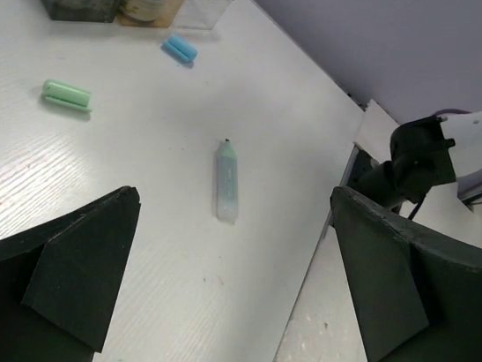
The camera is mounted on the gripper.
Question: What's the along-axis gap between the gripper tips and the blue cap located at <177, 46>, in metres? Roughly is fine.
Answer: 0.31 m

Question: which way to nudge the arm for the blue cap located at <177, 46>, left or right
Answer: left

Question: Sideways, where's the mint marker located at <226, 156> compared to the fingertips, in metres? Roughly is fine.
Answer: 0.02 m to the left

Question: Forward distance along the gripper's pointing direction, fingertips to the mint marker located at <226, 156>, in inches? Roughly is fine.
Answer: 7 in

